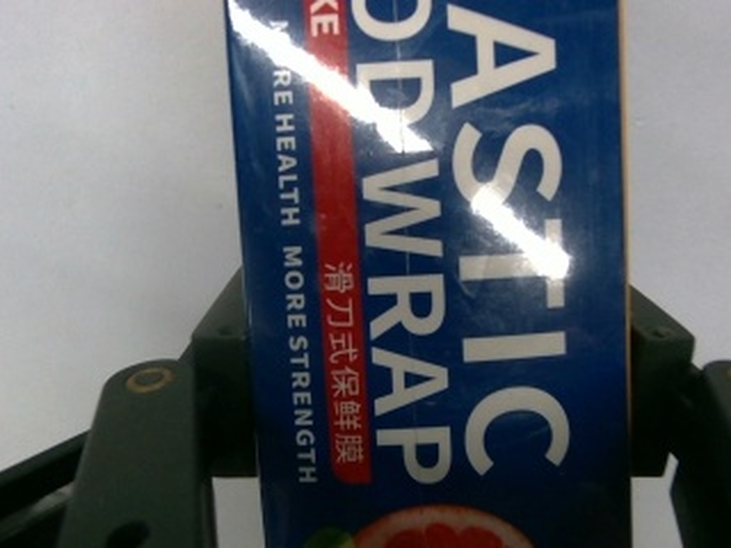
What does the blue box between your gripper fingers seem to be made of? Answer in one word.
Cardboard
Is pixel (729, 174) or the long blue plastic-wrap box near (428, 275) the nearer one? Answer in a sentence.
When pixel (729, 174) and the long blue plastic-wrap box near (428, 275) are compared by distance to the camera, the closer is the long blue plastic-wrap box near (428, 275).
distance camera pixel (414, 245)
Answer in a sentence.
The depth of pixel (414, 245) is 0.067 m.
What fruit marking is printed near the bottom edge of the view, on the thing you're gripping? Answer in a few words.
A cut red citrus fruit
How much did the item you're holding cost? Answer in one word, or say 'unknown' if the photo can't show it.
Unknown
